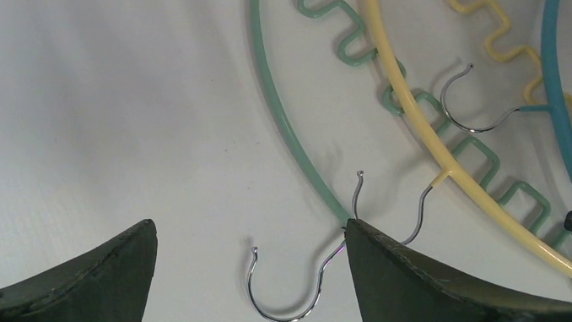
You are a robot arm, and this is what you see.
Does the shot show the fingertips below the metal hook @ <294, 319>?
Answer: No.
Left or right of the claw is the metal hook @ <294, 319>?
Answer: Right.
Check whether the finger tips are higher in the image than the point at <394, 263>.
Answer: Yes.
